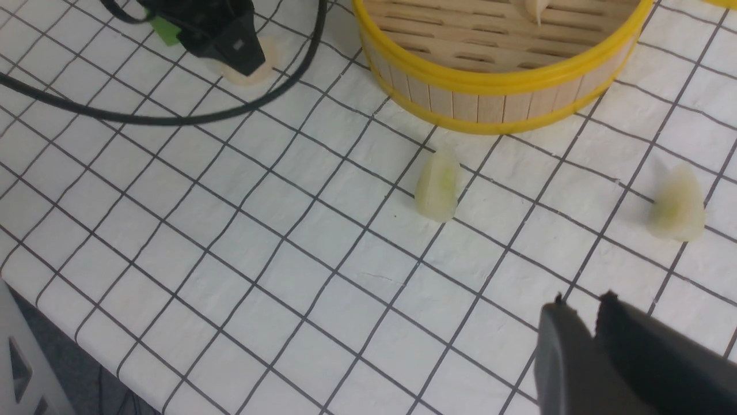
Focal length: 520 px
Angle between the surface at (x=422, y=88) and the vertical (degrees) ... 2°
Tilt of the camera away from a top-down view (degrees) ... 25°
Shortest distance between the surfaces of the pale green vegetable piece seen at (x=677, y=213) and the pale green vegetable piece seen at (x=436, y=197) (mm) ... 126 millimetres
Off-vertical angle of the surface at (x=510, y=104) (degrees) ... 1°
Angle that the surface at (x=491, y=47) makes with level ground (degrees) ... 3°
